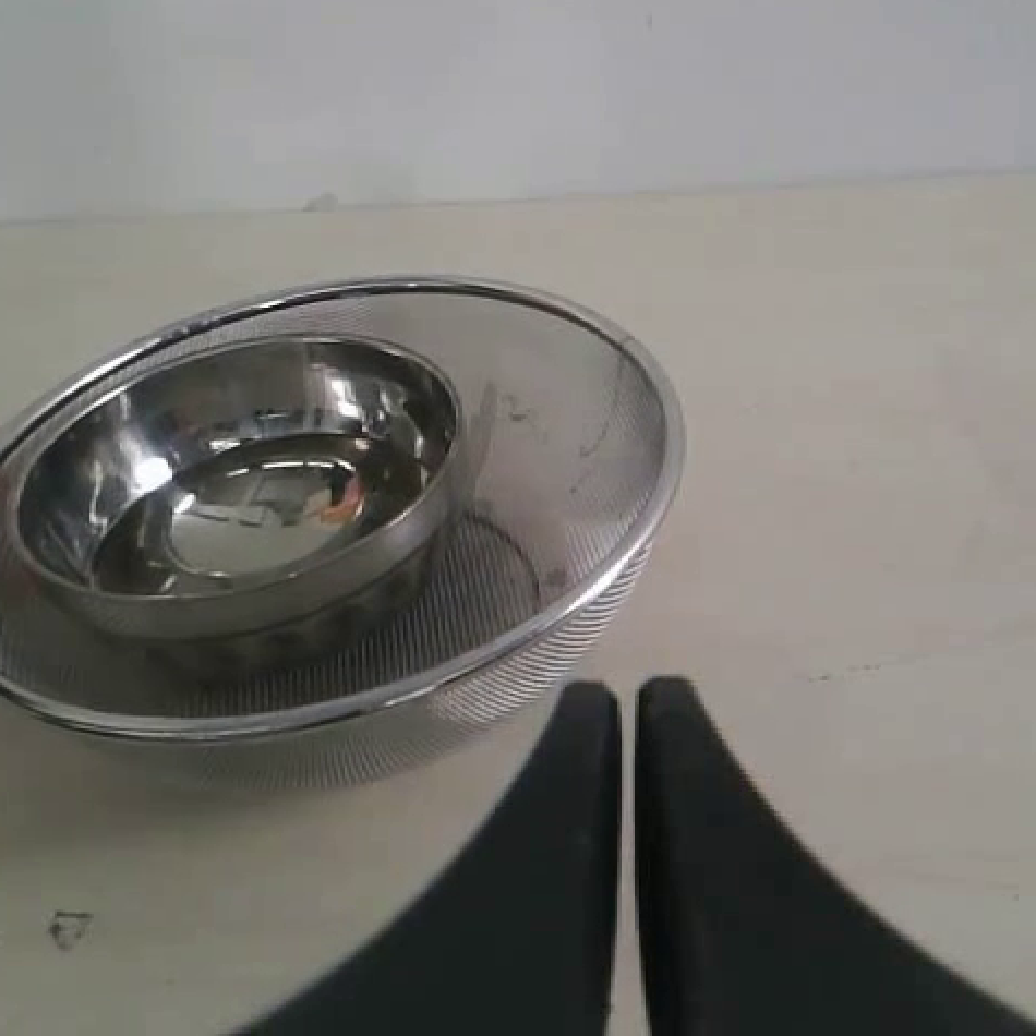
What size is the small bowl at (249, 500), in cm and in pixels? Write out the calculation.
True size ≈ 13.1 cm
Opposite edges: (20, 556), (461, 458)
Size in pixels = √((461 − 20)² + (556 − 458)²) = 452 px
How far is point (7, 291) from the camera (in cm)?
61.3
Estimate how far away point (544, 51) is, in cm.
61.4
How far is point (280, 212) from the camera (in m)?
0.682
